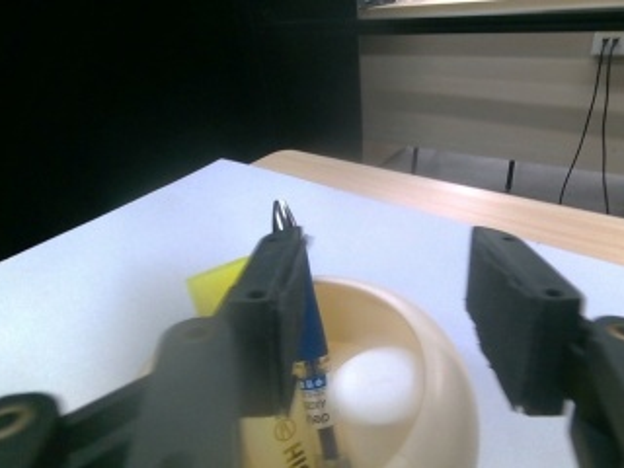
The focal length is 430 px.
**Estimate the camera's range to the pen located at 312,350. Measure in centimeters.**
10.4 cm

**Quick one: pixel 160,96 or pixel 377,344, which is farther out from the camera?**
pixel 160,96

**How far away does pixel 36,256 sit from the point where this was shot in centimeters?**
41.4 cm

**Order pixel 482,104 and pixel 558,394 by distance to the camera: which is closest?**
pixel 558,394

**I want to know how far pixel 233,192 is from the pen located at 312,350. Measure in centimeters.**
37.6 cm

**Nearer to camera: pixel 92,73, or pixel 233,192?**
pixel 233,192

